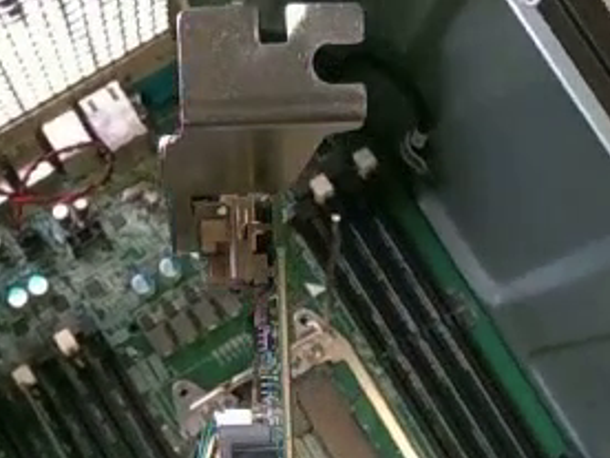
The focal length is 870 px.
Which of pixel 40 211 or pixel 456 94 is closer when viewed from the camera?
pixel 456 94

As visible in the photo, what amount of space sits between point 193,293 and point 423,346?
0.306ft

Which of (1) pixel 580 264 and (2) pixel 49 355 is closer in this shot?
(1) pixel 580 264

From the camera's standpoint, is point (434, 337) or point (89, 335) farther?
point (434, 337)

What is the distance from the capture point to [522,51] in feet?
0.766

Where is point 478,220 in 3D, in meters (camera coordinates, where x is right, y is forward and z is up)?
(0.062, 0.333, 0.002)

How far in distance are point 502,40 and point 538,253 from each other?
8.4cm

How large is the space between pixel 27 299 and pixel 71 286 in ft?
0.060

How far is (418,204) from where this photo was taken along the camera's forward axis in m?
0.367

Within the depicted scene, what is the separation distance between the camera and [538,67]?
22.9cm

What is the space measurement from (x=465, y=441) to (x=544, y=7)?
0.589 ft

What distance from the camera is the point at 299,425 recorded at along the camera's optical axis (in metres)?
0.337

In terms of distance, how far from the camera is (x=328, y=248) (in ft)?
1.169

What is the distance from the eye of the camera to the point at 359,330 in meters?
0.351

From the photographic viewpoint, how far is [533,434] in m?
0.347

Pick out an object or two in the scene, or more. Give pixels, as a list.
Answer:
- bracket [250,109]
- gpu [277,441]

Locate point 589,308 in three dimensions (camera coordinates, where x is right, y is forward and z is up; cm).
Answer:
(8.7, 28.5, -2.6)

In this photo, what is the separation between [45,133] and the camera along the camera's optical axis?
32.3 centimetres
